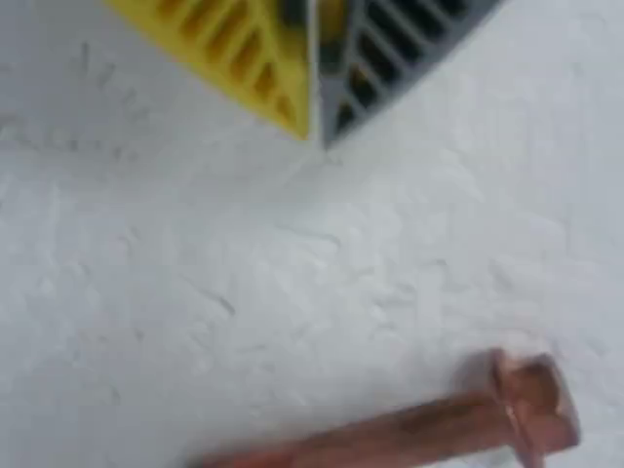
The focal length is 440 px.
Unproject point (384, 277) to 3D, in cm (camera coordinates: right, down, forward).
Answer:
(2.8, 1.6, 14.7)

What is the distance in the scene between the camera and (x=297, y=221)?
5.78 inches

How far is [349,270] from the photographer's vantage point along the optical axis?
5.81 inches

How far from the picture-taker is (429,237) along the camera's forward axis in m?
0.146

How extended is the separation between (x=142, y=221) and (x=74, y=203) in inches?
0.92

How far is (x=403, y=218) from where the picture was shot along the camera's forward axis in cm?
14.6

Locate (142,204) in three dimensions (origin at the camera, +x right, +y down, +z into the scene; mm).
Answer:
(-53, -8, 148)

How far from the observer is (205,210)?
147 millimetres

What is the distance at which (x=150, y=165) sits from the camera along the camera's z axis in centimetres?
14.7

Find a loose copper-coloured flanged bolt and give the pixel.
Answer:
(418, 428)

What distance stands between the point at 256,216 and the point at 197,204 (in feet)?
0.066

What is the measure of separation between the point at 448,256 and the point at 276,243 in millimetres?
57

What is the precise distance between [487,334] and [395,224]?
47mm

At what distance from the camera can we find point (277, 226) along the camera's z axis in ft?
0.483

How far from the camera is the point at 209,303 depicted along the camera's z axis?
0.490 feet

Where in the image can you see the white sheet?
[146, 273]
